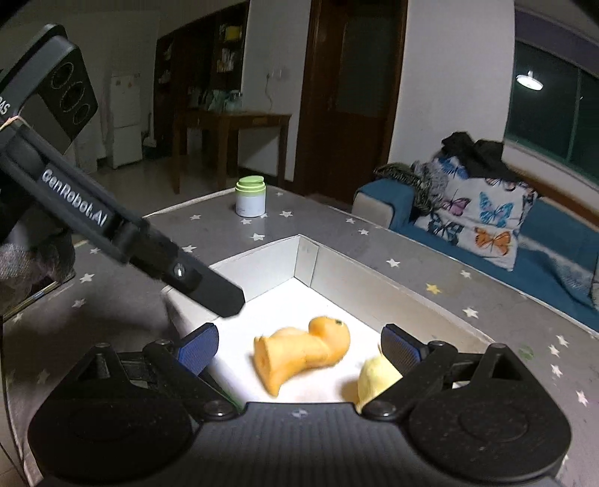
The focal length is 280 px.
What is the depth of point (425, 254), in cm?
50.2
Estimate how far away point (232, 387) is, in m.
0.170
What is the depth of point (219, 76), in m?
2.716
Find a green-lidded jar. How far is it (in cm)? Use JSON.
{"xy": [250, 197], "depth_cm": 54.3}
